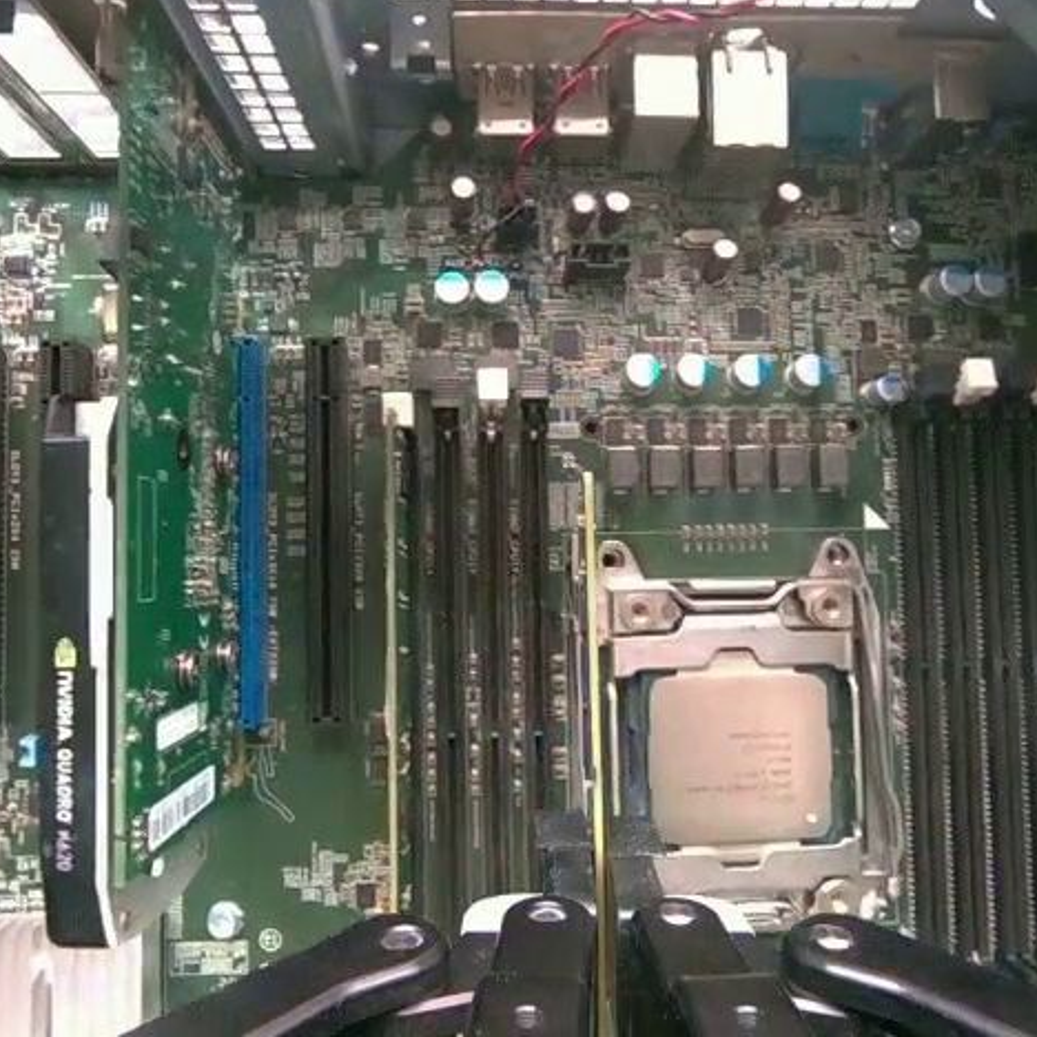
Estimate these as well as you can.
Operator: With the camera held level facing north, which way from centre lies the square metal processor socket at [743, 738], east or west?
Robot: East
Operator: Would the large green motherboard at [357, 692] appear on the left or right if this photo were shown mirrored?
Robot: Right
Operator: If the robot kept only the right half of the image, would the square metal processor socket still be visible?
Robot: Yes
